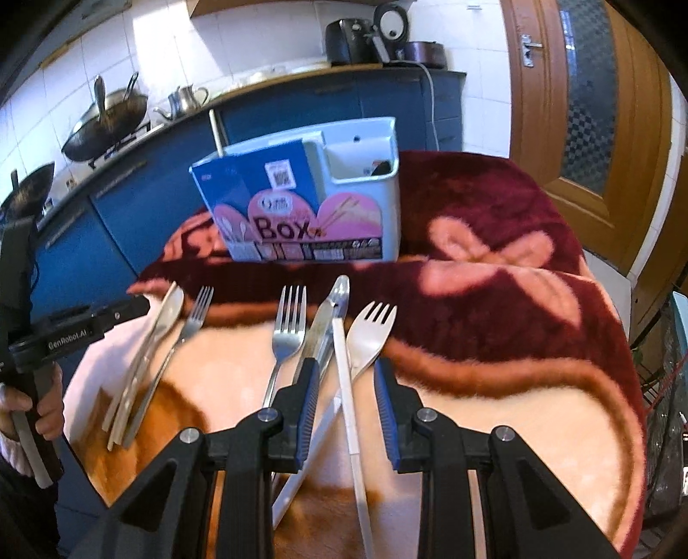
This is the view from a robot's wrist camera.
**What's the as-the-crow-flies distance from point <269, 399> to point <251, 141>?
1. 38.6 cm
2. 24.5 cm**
2. 24.5 cm

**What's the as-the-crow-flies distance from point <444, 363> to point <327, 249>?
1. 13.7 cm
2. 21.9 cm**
1. 13.7 cm

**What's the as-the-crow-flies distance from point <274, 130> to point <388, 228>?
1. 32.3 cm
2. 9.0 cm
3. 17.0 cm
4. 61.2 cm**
4. 61.2 cm

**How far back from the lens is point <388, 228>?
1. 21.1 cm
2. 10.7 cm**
1. 21.1 cm

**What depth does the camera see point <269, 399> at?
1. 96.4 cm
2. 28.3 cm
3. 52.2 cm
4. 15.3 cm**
4. 15.3 cm

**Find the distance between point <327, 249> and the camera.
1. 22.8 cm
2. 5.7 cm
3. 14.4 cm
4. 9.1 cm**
1. 22.8 cm

